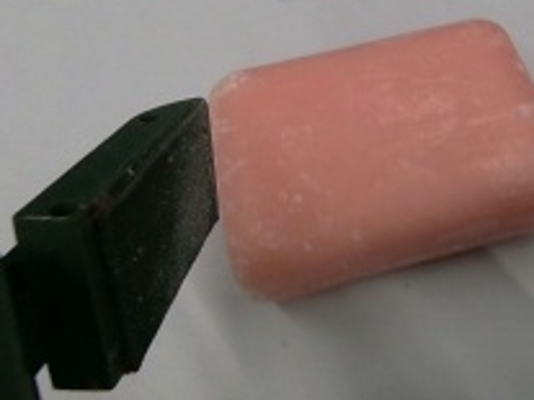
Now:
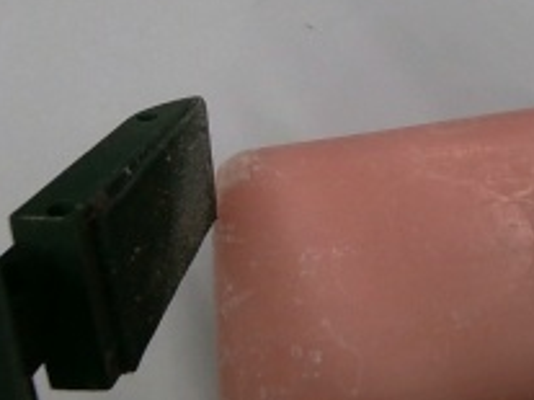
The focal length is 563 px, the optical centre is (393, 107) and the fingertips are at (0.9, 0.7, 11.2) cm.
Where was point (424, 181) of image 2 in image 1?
[373, 77]
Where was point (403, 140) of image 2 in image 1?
[356, 52]
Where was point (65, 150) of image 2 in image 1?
[82, 129]
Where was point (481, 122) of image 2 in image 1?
[415, 35]
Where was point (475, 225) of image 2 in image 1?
[414, 102]
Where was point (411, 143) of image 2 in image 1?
[362, 53]
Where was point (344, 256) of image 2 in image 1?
[314, 131]
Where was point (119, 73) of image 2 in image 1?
[127, 51]
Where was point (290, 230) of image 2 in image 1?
[272, 118]
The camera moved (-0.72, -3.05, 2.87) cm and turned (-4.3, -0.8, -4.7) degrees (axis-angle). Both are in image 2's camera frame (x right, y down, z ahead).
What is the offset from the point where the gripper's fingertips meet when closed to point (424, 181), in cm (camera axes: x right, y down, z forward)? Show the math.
Match in image 1: (373, 77)
Lens distortion: small
With the camera's turn undone = (373, 77) rotated by (4.3, 0.8, 4.7) degrees = (385, 33)
Shift in y = 33 - 181 = -148 px
Pixels from centre = 33 - 107 = -74 px
Depth = (focal length * move down - pixels from centre * move ahead) / shift = (563 * (-3.05) - (-74) * 2.87) / (-148) = (-1717.15 - (-212.38)) / (-148) = -1504.77 / (-148) = 10.2 cm
Right of the camera = (x - centre x) * depth / focal length = (424 - 393) * 10.2 / 563 = 0.6 cm
Down from the camera = (y - centre y) * depth / focal length = (181 - 107) * 10.2 / 563 = 1.3 cm
Offset = (right, down, depth) - fingertips = (0.6, 1.3, 10.2) - (0.9, 0.7, 11.2) = (-0.3, 0.6, -1.0) cm
Between the fingers? yes
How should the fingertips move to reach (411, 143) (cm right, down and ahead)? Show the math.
Match in image 1: (362, 53)
Lens distortion: small
With the camera's turn undone = (362, 53) rotated by (4.3, 0.8, 4.7) degrees = (376, 8)
Shift in y = 8 - 143 = -135 px
Pixels from centre = 8 - 107 = -99 px
Depth = (focal length * move down - pixels from centre * move ahead) / shift = (563 * (-3.05) - (-99) * 2.87) / (-135) = (-1717.15 - (-284.13)) / (-135) = -1433.02 / (-135) = 10.6 cm
Right of the camera = (x - centre x) * depth / focal length = (411 - 393) * 10.6 / 563 = 0.3 cm
Down from the camera = (y - centre y) * depth / focal length = (143 - 107) * 10.6 / 563 = 0.7 cm
Offset = (right, down, depth) - fingertips = (0.3, 0.7, 10.6) - (0.9, 0.7, 11.2) = (-0.6, 0.0, -0.6) cm
Between the fingers? yes
